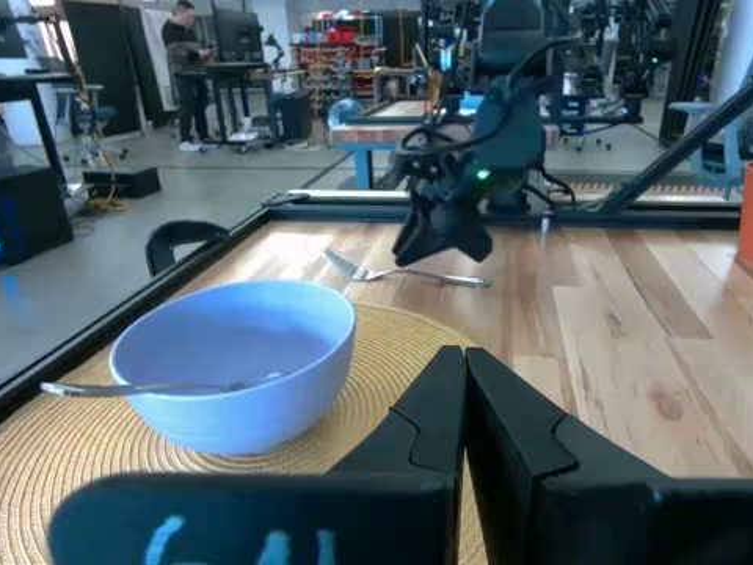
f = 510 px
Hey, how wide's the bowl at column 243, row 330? 0.145m.
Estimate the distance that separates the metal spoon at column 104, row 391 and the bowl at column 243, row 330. 0.152m.
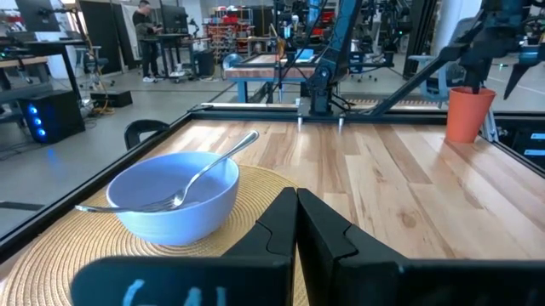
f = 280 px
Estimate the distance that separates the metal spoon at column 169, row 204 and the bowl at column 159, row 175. 0.054m.
